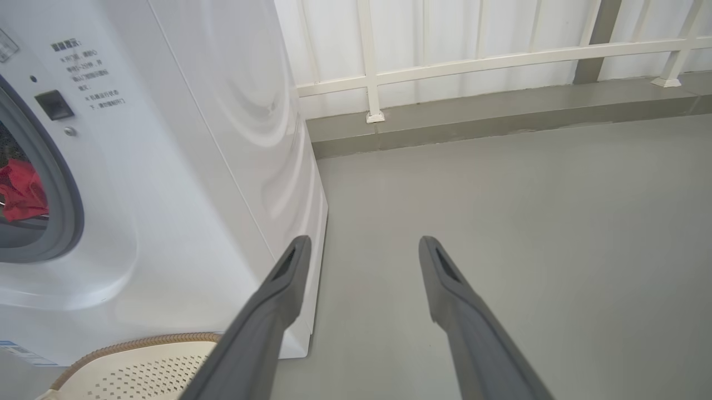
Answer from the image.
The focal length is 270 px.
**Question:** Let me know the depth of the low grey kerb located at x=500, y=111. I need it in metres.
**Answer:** around 0.985 m

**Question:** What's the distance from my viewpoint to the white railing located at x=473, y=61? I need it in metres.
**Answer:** around 0.954 m

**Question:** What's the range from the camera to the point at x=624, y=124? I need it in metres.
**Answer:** around 0.907 m

